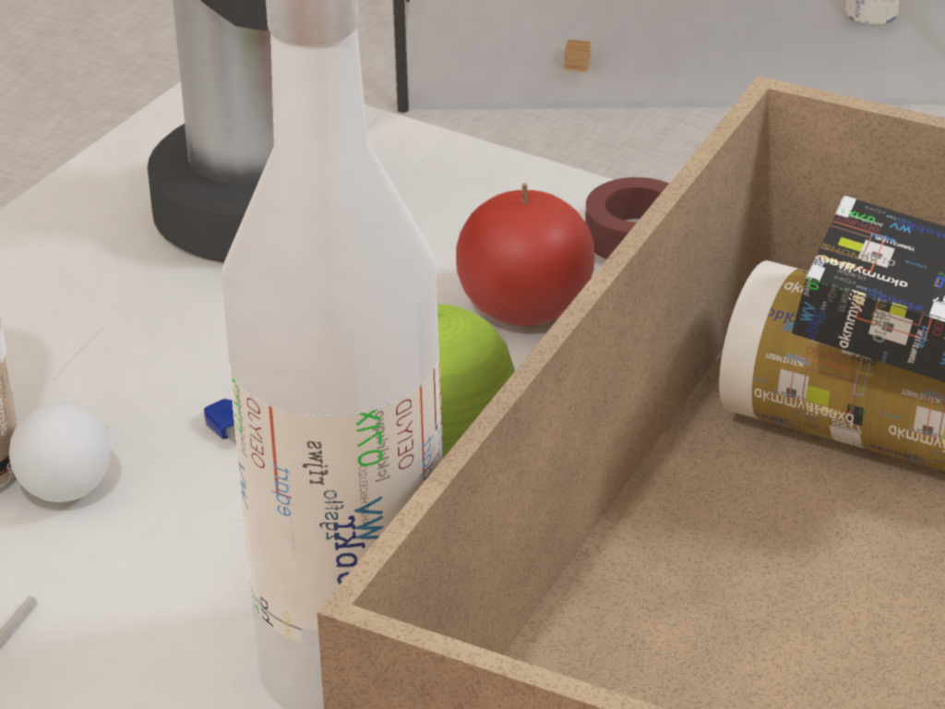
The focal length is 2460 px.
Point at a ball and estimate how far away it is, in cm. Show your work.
Position in the image: (59, 451)
Opposite edges: (9, 452), (110, 452)
Size in pixels = 110 - 9 = 101 px
True size ≈ 4.2 cm
Depth = focal length * true size / size in pixels = 2460 * 4.2 / 101 = 102.3 cm
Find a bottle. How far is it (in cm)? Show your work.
Position in the image: (324, 345)
Opposite edges: (229, 356), (438, 349)
Size in pixels = sqrt((438 - 229)^2 + (356 - 349)^2) = 209 px
True size ≈ 7.4 cm
Depth = focal length * true size / size in pixels = 2460 * 7.4 / 209 = 87.1 cm
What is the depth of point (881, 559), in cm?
101.6
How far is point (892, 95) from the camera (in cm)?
277.2
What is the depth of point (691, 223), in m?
1.049
